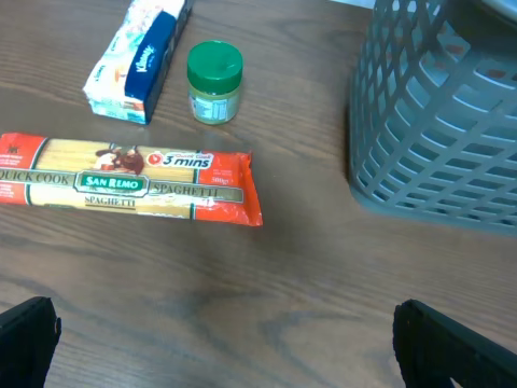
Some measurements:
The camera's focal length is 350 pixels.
Would the packet @ 36,170 have to move rightward in the image to sit directly above or below the green-lidded jar?
A) yes B) no
-> A)
If the wrist camera rolled 180 degrees about its lens axis, on which side of the packet @ 36,170 would the green-lidded jar appear, left or right?
A) right B) left
-> B)
